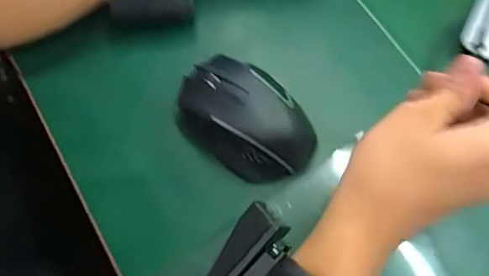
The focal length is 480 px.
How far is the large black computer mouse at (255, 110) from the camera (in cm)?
38.6
